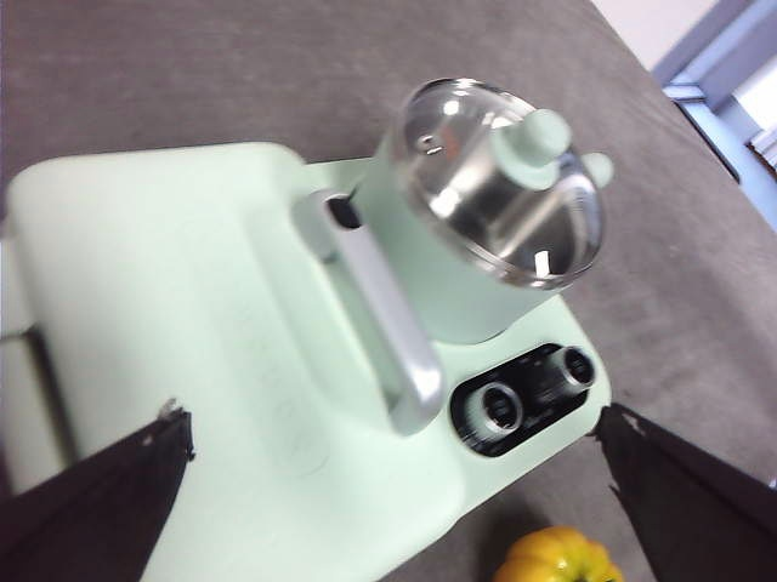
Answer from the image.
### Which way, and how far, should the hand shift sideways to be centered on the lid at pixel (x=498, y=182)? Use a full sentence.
The lateral move that lines the hand up with the lid at pixel (x=498, y=182) is 58 mm to the right.

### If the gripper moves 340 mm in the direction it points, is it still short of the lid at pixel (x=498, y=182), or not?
nope

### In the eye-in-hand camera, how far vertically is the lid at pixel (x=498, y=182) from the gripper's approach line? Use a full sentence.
In the gripper frame, the vertical correction needed to align with the lid at pixel (x=498, y=182) is 18 mm up.

